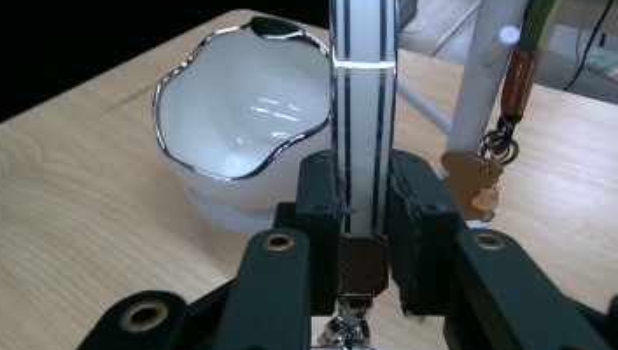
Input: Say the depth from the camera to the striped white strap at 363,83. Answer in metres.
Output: I'd estimate 0.087 m.
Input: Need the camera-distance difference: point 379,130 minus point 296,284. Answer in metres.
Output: Point 379,130 is farther by 0.029 m.
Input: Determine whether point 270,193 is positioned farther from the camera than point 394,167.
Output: Yes.
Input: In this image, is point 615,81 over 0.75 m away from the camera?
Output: Yes.
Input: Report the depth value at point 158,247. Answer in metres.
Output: I'd say 0.273 m.
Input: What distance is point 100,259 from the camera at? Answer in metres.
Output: It's roughly 0.269 m from the lens.
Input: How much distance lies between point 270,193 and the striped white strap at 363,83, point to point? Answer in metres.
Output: Approximately 0.150 m.
